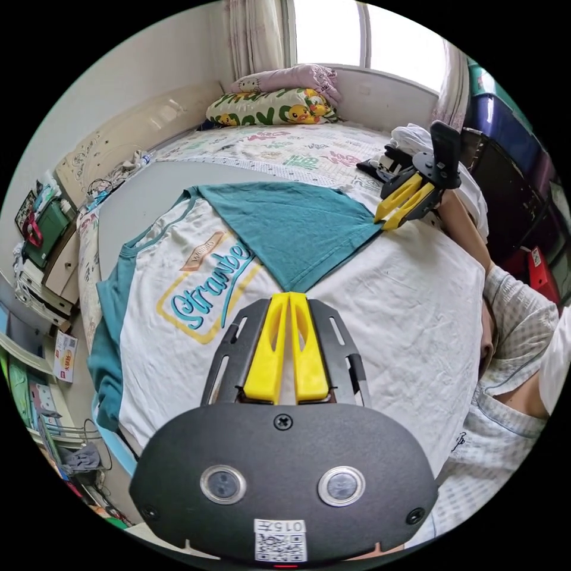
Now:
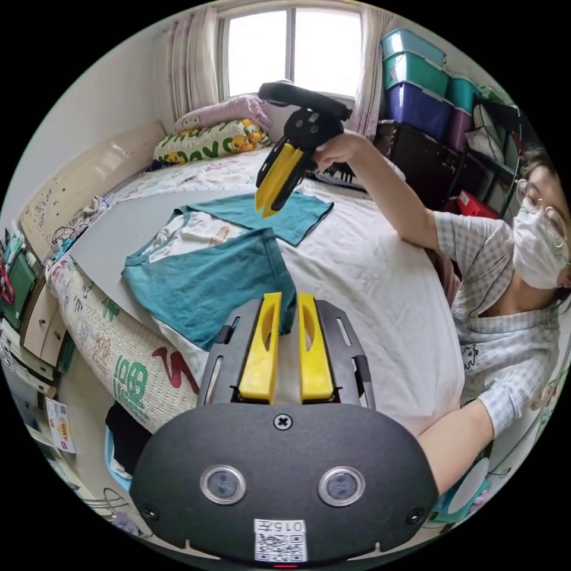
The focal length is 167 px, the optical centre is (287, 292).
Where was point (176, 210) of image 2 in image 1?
[185, 192]
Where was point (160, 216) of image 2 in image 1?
[173, 193]
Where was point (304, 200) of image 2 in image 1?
[345, 208]
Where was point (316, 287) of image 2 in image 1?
[286, 388]
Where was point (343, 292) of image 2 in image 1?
hidden
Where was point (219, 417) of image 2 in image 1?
on the gripper
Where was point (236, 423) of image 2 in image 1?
on the gripper
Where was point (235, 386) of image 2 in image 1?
on the gripper
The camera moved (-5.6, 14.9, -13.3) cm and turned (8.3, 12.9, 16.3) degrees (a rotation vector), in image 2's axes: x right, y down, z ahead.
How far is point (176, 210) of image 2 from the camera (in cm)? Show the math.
In image 1: (185, 192)
Lens distortion: too large to triangulate
Depth by eye ≈ 46.6 cm
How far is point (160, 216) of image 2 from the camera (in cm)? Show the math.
In image 1: (173, 193)
Lens distortion: too large to triangulate
Depth by eye ≈ 48.7 cm
